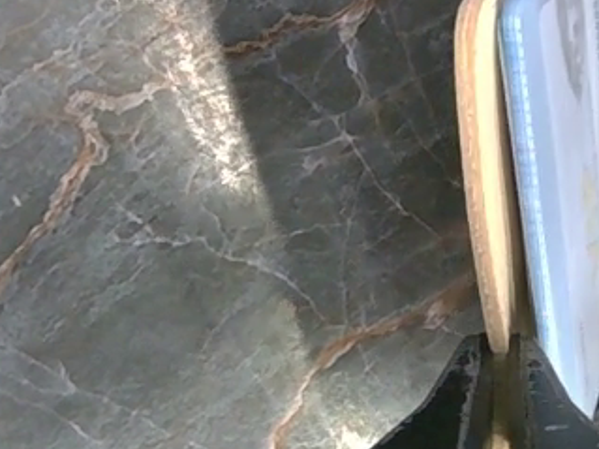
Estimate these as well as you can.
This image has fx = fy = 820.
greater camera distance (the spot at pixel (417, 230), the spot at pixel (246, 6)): the spot at pixel (417, 230)
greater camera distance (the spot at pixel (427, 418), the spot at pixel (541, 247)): the spot at pixel (541, 247)
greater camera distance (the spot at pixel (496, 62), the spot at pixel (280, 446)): the spot at pixel (280, 446)
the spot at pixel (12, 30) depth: 13.4 centimeters
